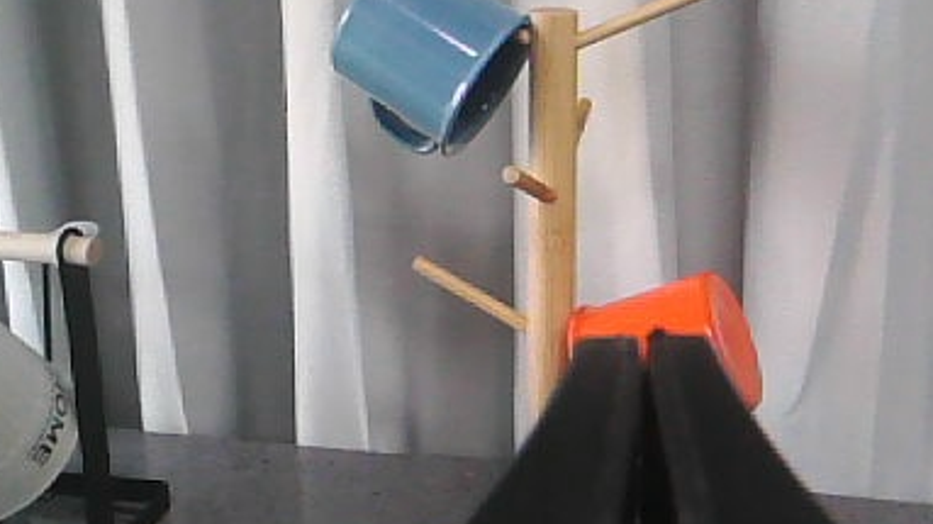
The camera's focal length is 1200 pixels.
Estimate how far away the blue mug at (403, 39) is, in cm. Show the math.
Actual size ≈ 8.2 cm
Opposite edges: (350, 4), (498, 102)
Size in pixels = √((498 - 350)² + (102 - 4)²) = 178 px
Depth = focal length · actual size / size in pixels = 1200 · 8.2 / 178 = 55.3 cm
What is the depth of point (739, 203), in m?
0.685
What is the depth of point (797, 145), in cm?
64.7
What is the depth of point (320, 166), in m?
0.693
